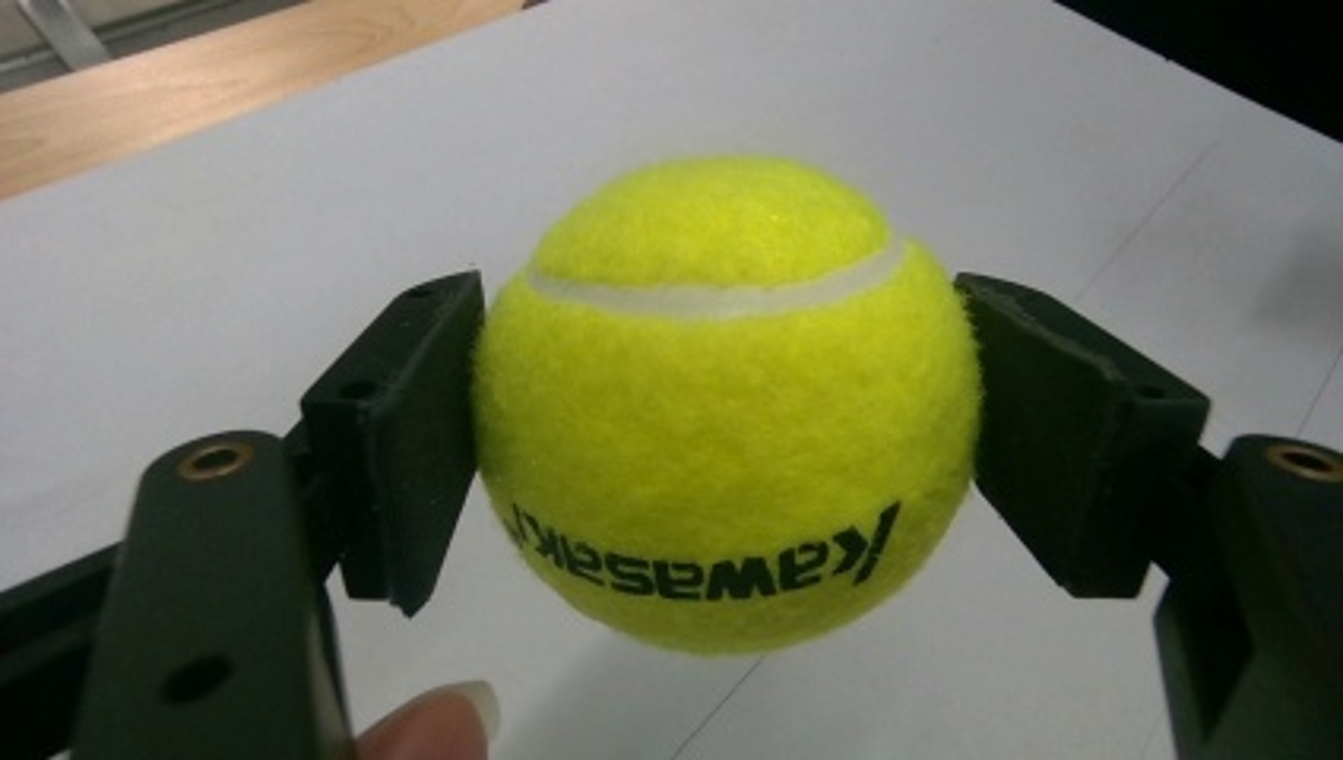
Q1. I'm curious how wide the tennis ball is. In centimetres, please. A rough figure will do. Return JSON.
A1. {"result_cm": 7}

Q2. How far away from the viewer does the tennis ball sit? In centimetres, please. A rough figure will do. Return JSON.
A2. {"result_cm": 8}

